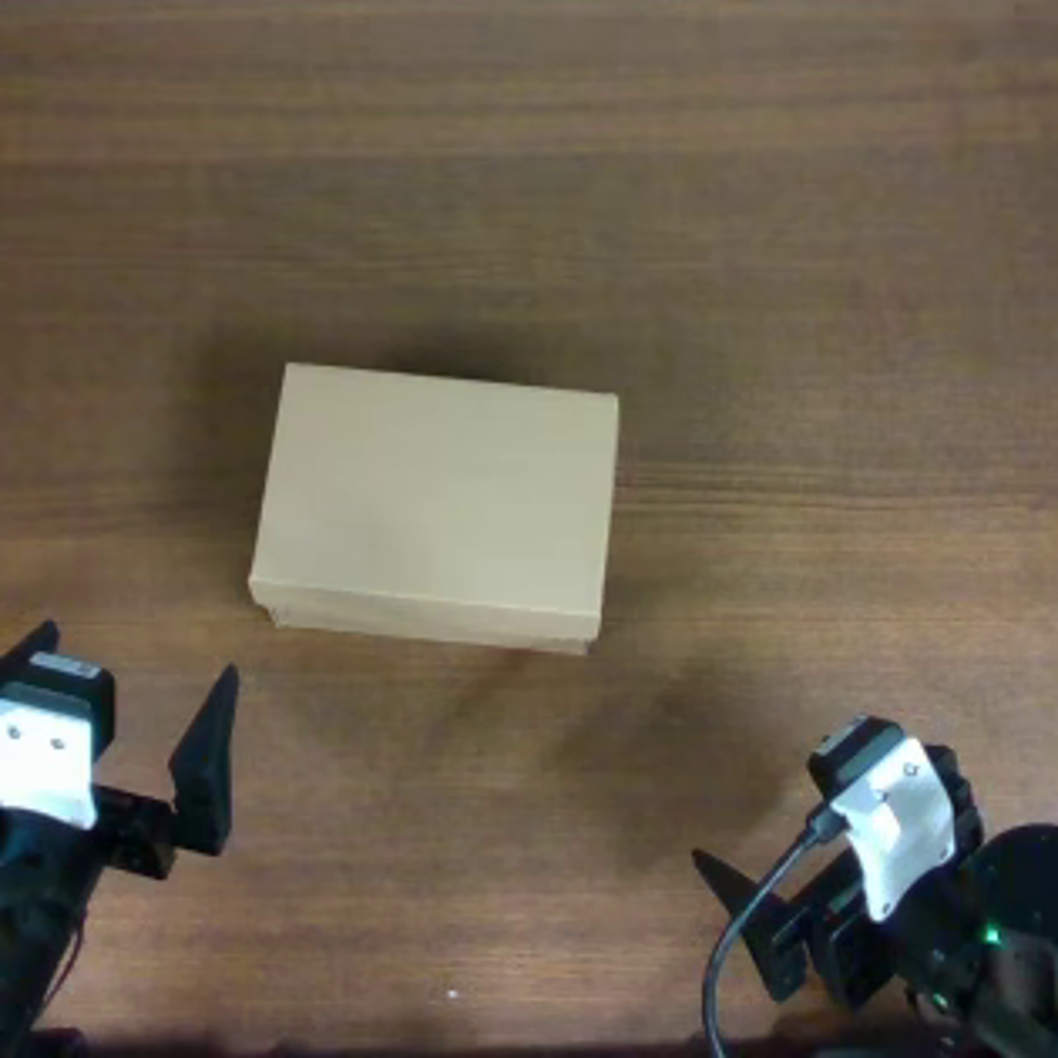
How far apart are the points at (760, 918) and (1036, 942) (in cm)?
14.6
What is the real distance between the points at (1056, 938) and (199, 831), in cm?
38.1
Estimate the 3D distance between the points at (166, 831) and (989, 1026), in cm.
38.1
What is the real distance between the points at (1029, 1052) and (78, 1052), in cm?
42.3
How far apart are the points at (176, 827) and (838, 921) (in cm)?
31.2
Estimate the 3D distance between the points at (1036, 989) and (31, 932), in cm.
42.1
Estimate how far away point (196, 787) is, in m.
0.707
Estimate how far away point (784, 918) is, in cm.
71.0
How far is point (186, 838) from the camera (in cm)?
73.9
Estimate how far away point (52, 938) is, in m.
0.670
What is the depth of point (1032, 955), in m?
0.606
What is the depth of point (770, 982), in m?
0.731
